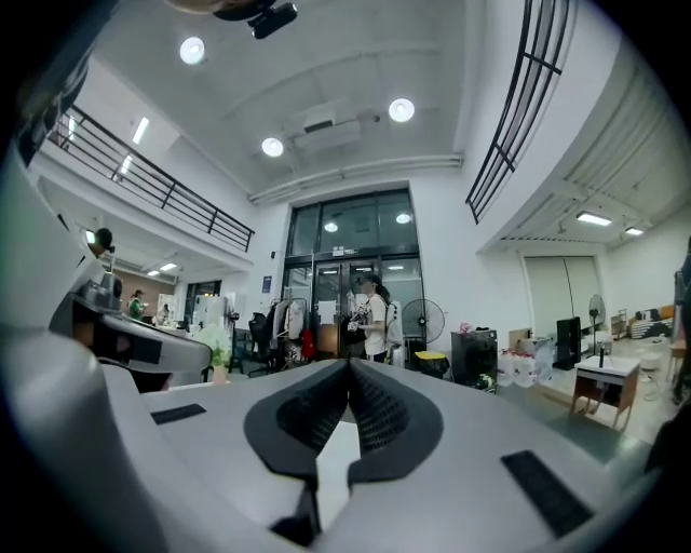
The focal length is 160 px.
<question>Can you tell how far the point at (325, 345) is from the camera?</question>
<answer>4.075 m.</answer>
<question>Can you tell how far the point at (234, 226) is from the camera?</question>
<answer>4.372 m.</answer>
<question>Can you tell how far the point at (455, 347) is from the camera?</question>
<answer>2.634 m.</answer>
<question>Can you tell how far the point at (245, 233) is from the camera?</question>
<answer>4.963 m.</answer>
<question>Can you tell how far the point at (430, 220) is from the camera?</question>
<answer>3.837 m.</answer>
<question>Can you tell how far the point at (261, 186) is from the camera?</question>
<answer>5.463 m.</answer>
